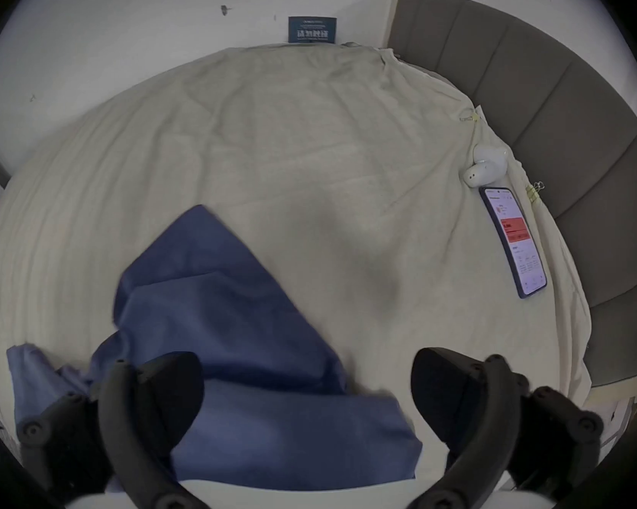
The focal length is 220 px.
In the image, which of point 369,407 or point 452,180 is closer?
point 369,407

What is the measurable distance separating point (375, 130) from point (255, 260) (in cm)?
24.8

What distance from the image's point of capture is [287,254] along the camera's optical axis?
19.3cm

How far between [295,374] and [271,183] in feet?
0.62

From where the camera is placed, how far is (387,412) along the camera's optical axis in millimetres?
140

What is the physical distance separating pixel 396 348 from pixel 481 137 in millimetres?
384

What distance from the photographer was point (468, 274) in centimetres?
20.0

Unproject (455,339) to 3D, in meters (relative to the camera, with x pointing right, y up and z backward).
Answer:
(0.133, -0.083, -0.173)

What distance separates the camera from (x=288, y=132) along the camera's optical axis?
262 mm

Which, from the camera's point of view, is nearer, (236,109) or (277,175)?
(277,175)

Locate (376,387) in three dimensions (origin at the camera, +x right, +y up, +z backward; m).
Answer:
(0.049, -0.110, -0.155)

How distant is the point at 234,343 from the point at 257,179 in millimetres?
171

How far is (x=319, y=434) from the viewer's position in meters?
0.13

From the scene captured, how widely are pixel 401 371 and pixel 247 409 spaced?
130mm

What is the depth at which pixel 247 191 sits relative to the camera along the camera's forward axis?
21.8 centimetres

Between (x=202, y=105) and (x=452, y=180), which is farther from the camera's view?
(x=202, y=105)

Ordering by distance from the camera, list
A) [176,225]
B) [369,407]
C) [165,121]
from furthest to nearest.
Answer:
[165,121]
[176,225]
[369,407]

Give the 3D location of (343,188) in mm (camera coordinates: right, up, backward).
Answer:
(27, 72, -227)

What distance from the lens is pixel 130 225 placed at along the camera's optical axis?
0.629 feet

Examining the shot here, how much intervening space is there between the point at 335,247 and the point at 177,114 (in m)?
0.38

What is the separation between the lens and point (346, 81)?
34.5 centimetres

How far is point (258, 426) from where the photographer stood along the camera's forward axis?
130mm

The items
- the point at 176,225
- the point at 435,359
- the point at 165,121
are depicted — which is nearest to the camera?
the point at 435,359
